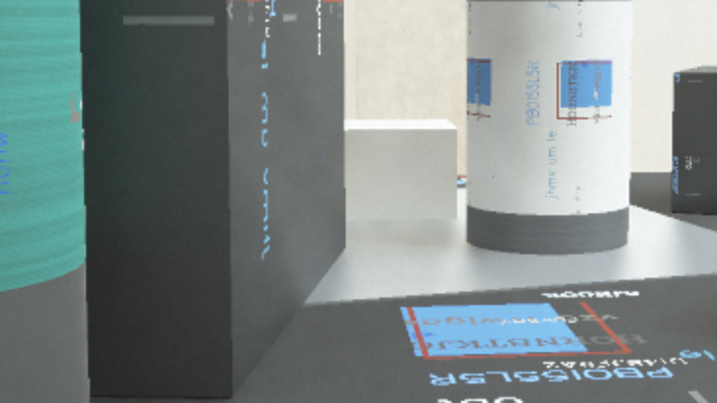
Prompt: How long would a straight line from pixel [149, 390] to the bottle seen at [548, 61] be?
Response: 221mm.

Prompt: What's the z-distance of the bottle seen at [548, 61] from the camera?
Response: 483mm.

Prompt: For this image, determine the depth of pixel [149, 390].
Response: 321mm.

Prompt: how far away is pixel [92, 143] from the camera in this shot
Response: 314mm.

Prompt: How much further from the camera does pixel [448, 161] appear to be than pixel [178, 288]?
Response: 258mm.

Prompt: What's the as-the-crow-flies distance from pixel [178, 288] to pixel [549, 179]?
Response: 207mm.

